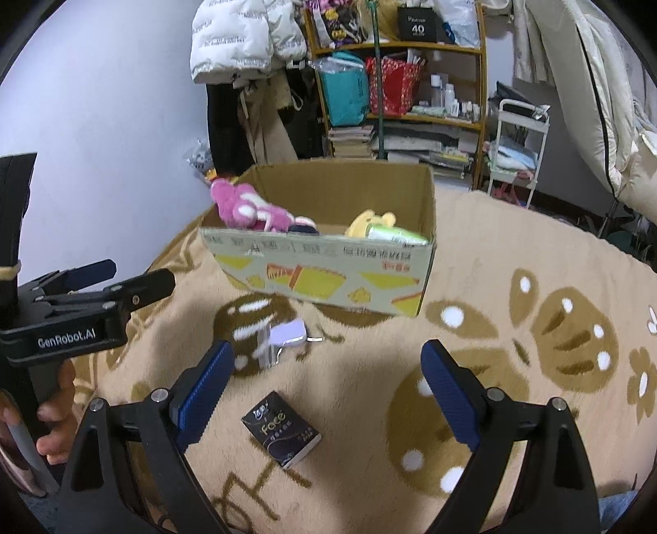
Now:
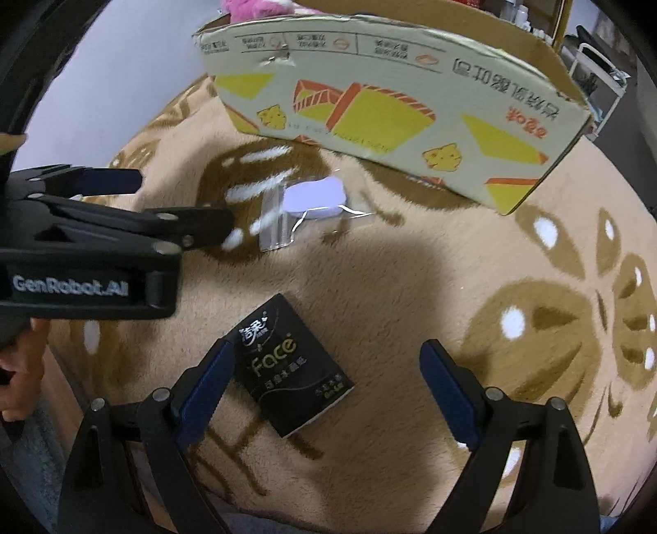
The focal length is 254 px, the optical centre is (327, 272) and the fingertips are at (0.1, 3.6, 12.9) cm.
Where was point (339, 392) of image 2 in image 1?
[311, 436]
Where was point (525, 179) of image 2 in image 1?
[413, 294]
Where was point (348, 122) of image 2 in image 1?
[300, 284]
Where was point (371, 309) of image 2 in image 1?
[328, 393]
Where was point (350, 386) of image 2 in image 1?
[317, 433]
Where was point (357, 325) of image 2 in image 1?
[321, 404]
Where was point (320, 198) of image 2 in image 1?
[292, 334]
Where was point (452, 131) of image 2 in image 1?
[357, 281]
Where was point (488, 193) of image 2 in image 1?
[396, 308]
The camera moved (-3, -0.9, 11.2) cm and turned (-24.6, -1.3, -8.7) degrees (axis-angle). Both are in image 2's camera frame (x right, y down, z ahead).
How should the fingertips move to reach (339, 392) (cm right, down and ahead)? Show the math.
Match in image 1: (311, 436)
Lens distortion: too large to triangulate
Depth by eye ~ 11.1 cm
Right of the camera ~ 0.6 cm
Down from the camera ~ 5.7 cm
From the fingertips = (right, down, depth) - fingertips = (0.6, 5.7, 11.1) - (0.1, 3.6, 12.9) = (0.5, 2.1, -1.8) cm
Between the fingers? maybe
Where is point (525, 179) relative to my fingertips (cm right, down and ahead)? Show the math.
Match in image 1: (413, 294)
Lens distortion: too large to triangulate
Depth by eye ~ 11.3 cm
Right of the camera ~ 12.2 cm
Down from the camera ~ -5.8 cm
From the fingertips = (right, down, depth) - fingertips = (12.2, -5.8, 11.3) - (0.1, 3.6, 12.9) = (12.1, -9.4, -1.6) cm
Between the fingers? no
